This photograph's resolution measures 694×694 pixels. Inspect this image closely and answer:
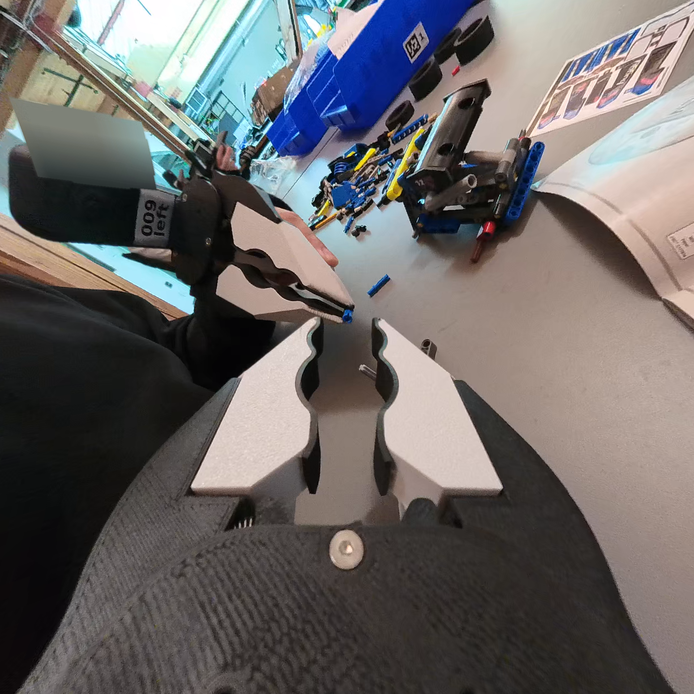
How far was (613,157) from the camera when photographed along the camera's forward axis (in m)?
0.148

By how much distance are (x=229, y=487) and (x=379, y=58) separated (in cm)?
64.1

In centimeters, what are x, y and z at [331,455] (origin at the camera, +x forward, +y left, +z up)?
(20.6, 1.1, -7.7)

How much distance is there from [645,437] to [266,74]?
591.8 cm

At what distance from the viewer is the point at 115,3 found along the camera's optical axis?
12.191 ft

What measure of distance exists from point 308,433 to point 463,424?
4.1 centimetres

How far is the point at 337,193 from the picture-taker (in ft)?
1.367

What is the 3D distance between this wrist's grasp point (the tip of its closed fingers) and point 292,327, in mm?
212

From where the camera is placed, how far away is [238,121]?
4.645m

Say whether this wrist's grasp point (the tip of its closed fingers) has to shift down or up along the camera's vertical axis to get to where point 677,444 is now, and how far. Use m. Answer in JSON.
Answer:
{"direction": "down", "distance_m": 0.048}

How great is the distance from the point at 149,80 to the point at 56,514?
6.316m

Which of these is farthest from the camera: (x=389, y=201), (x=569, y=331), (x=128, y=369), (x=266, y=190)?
(x=266, y=190)

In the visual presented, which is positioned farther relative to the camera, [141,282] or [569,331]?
[141,282]

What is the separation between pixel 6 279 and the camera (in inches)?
10.62

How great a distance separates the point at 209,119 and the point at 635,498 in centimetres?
635.4

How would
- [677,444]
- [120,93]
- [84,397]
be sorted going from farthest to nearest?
[120,93], [84,397], [677,444]

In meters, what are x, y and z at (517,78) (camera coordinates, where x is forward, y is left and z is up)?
(0.278, -0.163, 0.256)

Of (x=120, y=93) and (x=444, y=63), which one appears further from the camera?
(x=120, y=93)

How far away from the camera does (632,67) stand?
0.190 metres

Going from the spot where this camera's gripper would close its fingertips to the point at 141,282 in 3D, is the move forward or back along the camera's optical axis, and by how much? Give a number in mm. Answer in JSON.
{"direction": "forward", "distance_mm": 3496}

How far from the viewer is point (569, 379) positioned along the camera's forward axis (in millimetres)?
130

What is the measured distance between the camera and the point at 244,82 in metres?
4.419

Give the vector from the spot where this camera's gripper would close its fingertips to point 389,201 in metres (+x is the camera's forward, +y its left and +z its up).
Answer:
(0.180, -0.048, 0.152)

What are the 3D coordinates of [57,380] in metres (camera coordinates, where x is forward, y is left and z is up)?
(0.226, 0.225, -0.026)

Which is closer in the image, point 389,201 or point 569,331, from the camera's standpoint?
point 569,331

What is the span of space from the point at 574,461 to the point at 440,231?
0.174 m

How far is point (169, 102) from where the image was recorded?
180.35 inches
